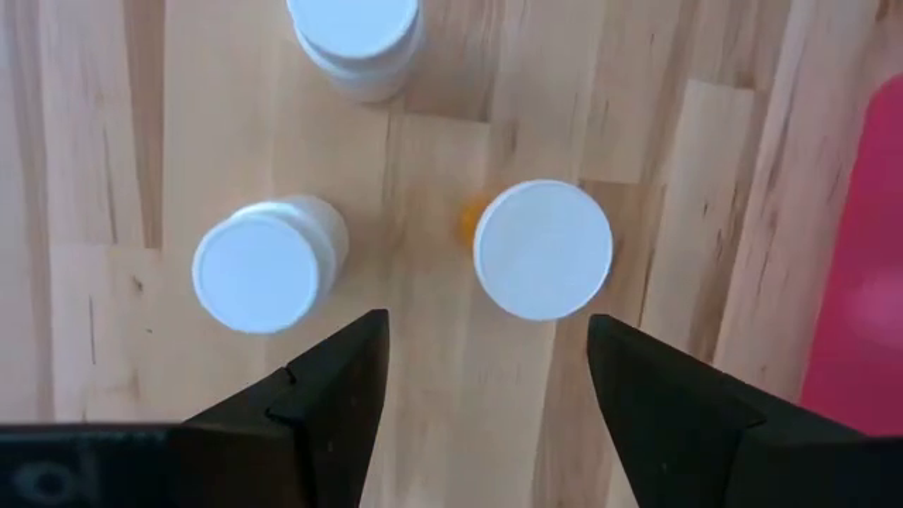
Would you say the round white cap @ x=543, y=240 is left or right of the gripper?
right

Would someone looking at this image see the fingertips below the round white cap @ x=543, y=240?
Yes.

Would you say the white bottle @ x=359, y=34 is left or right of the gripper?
left

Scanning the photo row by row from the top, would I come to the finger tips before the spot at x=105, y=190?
No.

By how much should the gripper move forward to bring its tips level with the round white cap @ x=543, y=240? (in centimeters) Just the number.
4.1

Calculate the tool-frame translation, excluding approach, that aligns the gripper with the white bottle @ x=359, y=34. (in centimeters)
left by 3.6 and up by 7.0

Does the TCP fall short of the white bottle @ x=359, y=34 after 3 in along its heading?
No.

